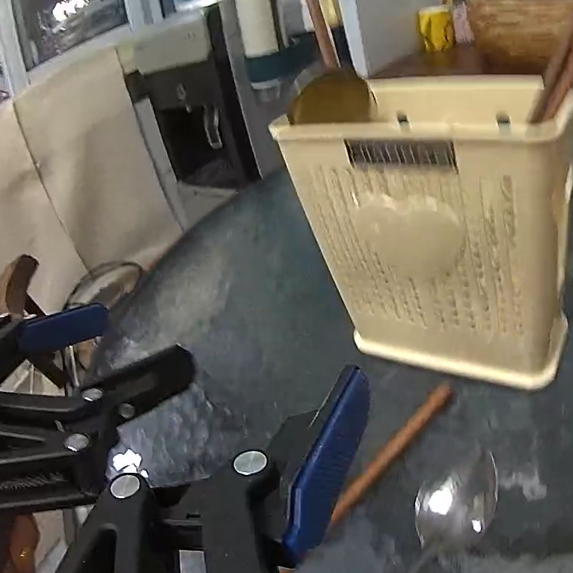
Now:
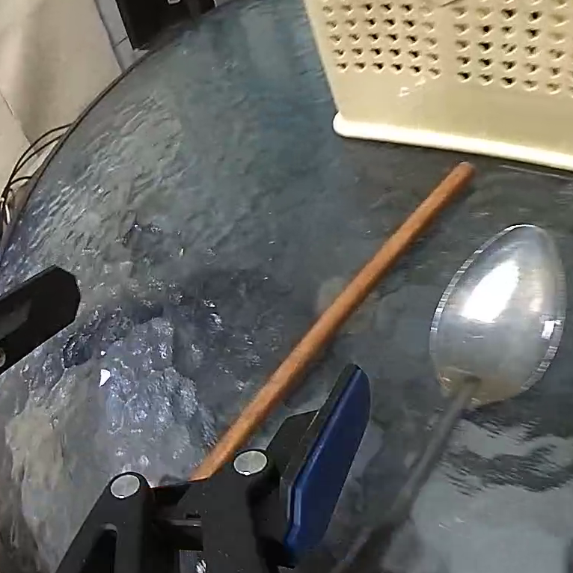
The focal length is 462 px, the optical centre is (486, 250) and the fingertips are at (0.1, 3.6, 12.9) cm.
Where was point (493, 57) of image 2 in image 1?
[459, 311]
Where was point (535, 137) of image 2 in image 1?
[498, 363]
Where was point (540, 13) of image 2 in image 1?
[487, 286]
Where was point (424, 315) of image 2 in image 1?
[412, 497]
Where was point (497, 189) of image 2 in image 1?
[470, 404]
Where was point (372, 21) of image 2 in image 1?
[373, 278]
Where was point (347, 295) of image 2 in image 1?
[362, 482]
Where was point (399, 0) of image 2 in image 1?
[390, 270]
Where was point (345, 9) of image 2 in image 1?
[354, 269]
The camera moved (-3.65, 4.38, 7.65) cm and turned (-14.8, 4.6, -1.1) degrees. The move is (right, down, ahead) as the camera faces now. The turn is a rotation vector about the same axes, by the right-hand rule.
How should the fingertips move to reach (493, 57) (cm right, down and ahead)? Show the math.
In image 1: (459, 311)
Lens distortion: too large to triangulate
Estimated depth ≈ 16.5 cm
Right of the camera ≈ 0.3 cm
Down from the camera ≈ -7.4 cm
From the fingertips = (right, down, depth) − fingertips = (0.3, -7.4, 16.5) − (0.1, 3.6, 12.9) = (0.2, -11.0, 3.6) cm
Between the fingers? no
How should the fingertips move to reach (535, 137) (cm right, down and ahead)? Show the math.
In image 1: (498, 363)
Lens distortion: small
Corrected for the turn = (498, 363) rotated by (14.8, -4.6, 1.1) degrees = (460, 241)
Disparity in y = 241 − 137 = 104 px
Pixels from centre = 241 − 250 = -9 px
Depth = (focal length × move down − pixels from centre × move ahead) ÷ disparity = (462 × 4.38 − (-9) × 7.65) ÷ 104 = (2023.56 − (-68.85)) ÷ 104 = 2092.41 ÷ 104 = 20.1 cm
Right of the camera ≈ 2.2 cm
Down from the camera ≈ -5.1 cm
From the fingertips = (right, down, depth) − fingertips = (2.2, -5.1, 20.1) − (0.1, 3.6, 12.9) = (2.1, -8.7, 7.2) cm
Between the fingers? no
